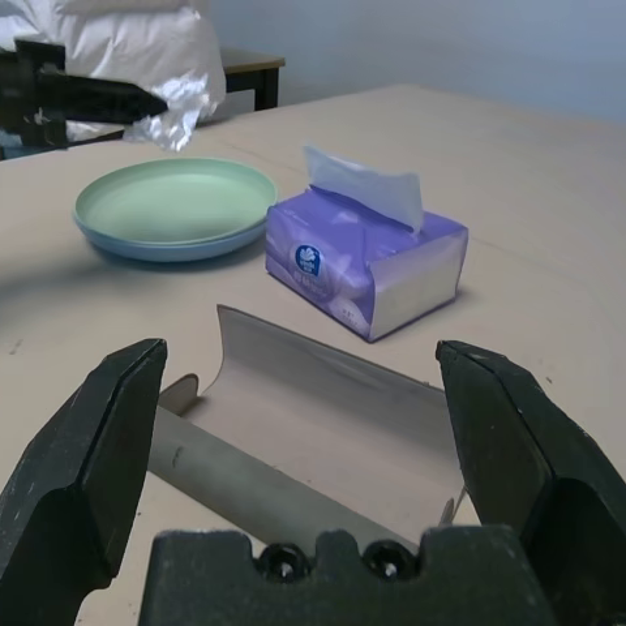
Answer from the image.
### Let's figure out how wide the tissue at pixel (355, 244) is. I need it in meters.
0.14 m

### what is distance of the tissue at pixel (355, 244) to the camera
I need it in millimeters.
343 mm

